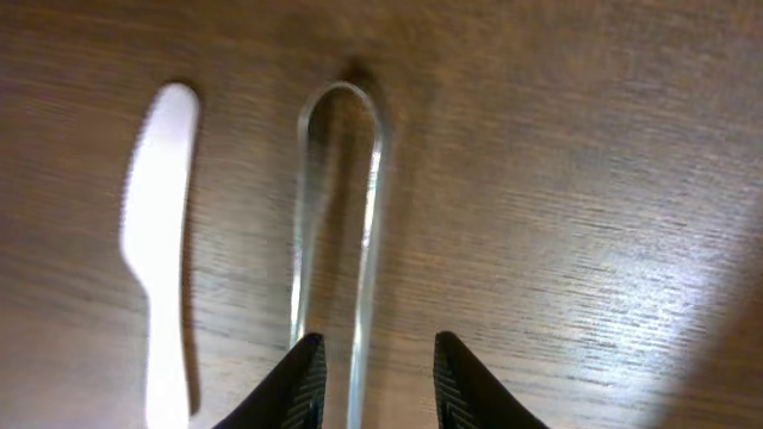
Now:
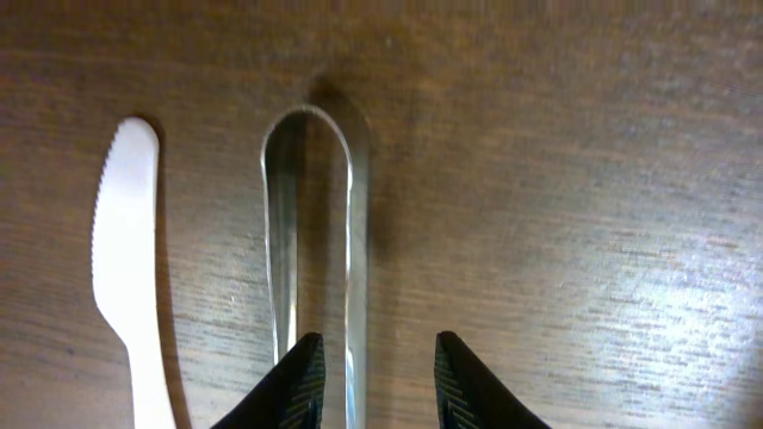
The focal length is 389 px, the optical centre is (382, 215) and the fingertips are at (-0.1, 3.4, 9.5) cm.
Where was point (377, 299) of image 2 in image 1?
[382, 261]
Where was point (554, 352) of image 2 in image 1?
[531, 311]
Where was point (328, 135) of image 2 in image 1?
[355, 109]
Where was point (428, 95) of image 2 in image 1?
[442, 81]
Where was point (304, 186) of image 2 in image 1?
[327, 153]
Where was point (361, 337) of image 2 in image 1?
[369, 298]
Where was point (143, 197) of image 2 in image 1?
[178, 158]
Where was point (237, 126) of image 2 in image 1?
[270, 96]
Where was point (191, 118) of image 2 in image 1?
[228, 86]
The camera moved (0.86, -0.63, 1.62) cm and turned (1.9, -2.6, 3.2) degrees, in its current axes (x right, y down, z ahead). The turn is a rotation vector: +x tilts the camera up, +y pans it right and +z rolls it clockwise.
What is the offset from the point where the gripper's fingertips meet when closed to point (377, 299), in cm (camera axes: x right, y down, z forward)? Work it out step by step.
Same point in image 1: (382, 261)
Lens distortion: small
Without the rotation = (382, 261) rotated by (-1.9, 2.6, -3.2) degrees = (403, 274)
Disparity in x = 403 - 377 = 26 px
Pixels from centre = 403 - 382 = 21 px
Depth = (focal length * move right - pixels from centre * move ahead) / disparity = (389 * 0.86 - 21 * 1.62) / 26 = (334.54 - 34.02) / 26 = 300.52 / 26 = 11.6 cm
Right of the camera = (x - centre x) * depth / focal length = (377 - 382) * 11.6 / 389 = -0.1 cm
Down from the camera = (y - centre y) * depth / focal length = (299 - 215) * 11.6 / 389 = 2.5 cm
Offset = (right, down, depth) - fingertips = (-0.1, 2.5, 11.6) - (-0.1, 3.4, 9.5) = (0.0, -0.9, 2.1) cm
Would closing now pinch that exact spot? no
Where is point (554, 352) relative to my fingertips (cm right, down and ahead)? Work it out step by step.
Same point in image 1: (531, 311)
Lens distortion: small
Without the rotation = (531, 311) rotated by (-1.9, 2.6, -3.2) degrees = (559, 318)
Disparity in y = 318 - 352 = -34 px
Pixels from centre = 318 - 215 = 103 px
Depth = (focal length * move down - pixels from centre * move ahead) / disparity = (389 * (-0.63) - 103 * 1.62) / (-34) = (-245.07 - 166.86) / (-34) = -411.93 / (-34) = 12.1 cm
Right of the camera = (x - centre x) * depth / focal length = (554 - 382) * 12.1 / 389 = 5.4 cm
Down from the camera = (y - centre y) * depth / focal length = (352 - 215) * 12.1 / 389 = 4.3 cm
Offset = (right, down, depth) - fingertips = (5.4, 4.3, 12.1) - (-0.1, 3.4, 9.5) = (5.5, 0.9, 2.6) cm
Would closing now pinch that exact spot? no
